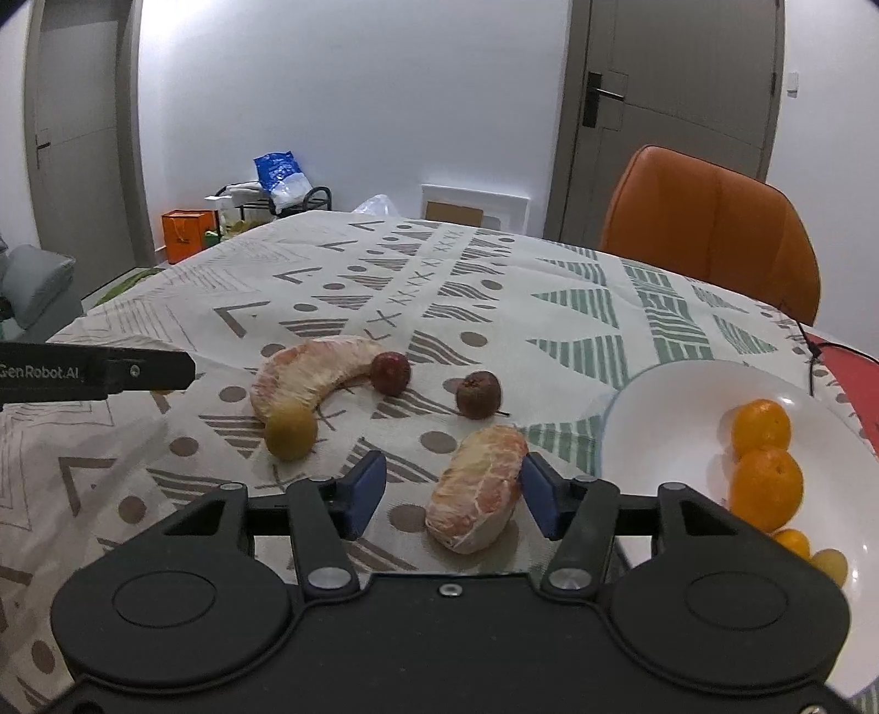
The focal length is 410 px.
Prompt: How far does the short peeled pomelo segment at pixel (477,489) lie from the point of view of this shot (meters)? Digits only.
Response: 0.132

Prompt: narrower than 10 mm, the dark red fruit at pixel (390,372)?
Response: nope

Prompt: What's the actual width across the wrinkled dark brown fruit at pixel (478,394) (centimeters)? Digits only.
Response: 2.4

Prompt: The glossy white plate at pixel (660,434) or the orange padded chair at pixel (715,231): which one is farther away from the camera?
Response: orange padded chair

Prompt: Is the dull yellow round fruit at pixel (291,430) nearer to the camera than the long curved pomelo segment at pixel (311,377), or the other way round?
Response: dull yellow round fruit

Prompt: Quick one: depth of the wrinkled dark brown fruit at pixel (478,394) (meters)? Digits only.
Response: 0.211

